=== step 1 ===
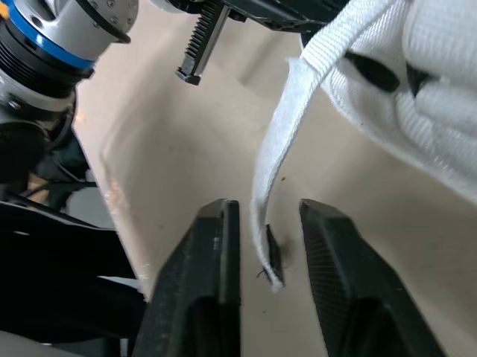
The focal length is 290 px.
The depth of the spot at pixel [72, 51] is 19.3 centimeters.
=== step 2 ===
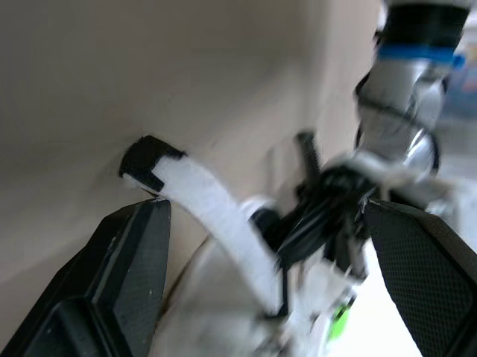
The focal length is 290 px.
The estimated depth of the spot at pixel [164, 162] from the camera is 11.6 centimeters.
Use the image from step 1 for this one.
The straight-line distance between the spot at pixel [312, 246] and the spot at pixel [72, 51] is 20.3 centimeters.
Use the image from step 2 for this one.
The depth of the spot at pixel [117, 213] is 7.7 centimeters.
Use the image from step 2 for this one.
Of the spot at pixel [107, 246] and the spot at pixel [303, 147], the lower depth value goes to the spot at pixel [107, 246].
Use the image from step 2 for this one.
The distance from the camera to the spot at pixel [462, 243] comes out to 6.8 centimeters.
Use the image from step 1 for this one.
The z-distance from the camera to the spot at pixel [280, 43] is 19.0 centimeters.
